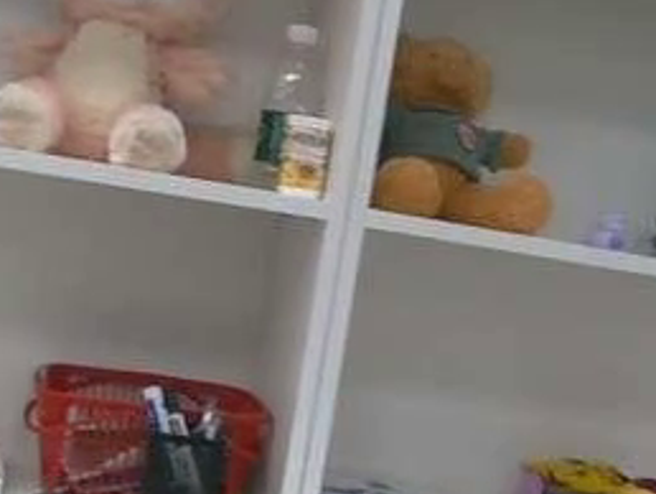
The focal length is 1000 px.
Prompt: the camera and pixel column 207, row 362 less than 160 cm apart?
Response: yes

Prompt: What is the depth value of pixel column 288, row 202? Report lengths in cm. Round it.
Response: 95

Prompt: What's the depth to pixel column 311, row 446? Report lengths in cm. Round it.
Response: 97

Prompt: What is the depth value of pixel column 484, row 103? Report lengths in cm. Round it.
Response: 116

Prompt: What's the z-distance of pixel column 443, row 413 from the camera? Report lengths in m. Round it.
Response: 1.26

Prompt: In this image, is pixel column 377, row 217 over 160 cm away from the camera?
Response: no

